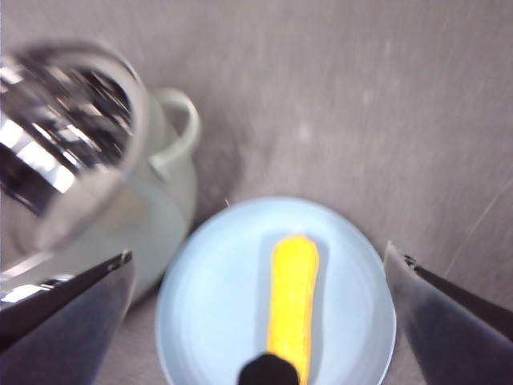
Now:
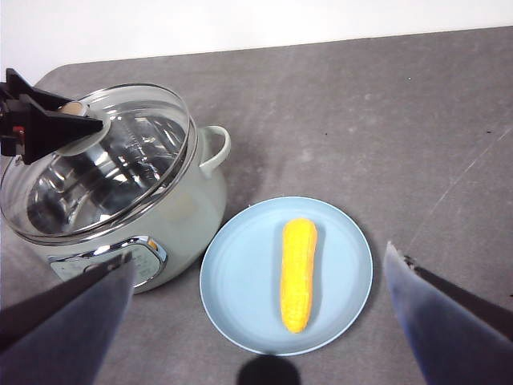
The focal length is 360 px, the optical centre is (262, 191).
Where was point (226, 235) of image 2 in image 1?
[193, 251]
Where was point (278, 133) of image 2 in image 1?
[267, 95]
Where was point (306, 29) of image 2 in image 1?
out of view
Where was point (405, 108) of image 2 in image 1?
[439, 69]
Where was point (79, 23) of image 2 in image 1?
out of view
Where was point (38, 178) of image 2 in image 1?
out of view
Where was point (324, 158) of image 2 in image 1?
[328, 137]
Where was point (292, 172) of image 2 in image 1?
[285, 156]
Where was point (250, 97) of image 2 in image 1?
[230, 37]
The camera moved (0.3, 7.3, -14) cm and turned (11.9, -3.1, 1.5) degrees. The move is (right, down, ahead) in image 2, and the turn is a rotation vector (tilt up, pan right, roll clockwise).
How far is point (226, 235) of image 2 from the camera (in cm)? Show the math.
In image 1: (193, 251)
Lens distortion: small
With the camera's turn undone = (193, 251) rotated by (-11.9, 3.1, -1.5) degrees = (212, 333)
Shift in y = 333 - 235 = 98 px
Pixels from centre = 333 - 191 = 142 px
Depth = (focal length * move down - pixels from centre * move ahead) / shift = (360 * 7.3 - 142 * (-14)) / 98 = (2628 - (-1988)) / 98 = 4616 / 98 = 47.1 cm
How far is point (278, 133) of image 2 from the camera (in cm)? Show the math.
In image 1: (267, 95)
Lens distortion: small
With the camera's turn undone = (267, 95) rotated by (-11.9, 3.1, -1.5) degrees = (285, 171)
Shift in y = 171 - 133 = 38 px
Pixels from centre = 171 - 191 = -20 px
Depth = (focal length * move down - pixels from centre * move ahead) / shift = (360 * 7.3 - (-20) * (-14)) / 38 = (2628 - 280) / 38 = 2348 / 38 = 61.8 cm
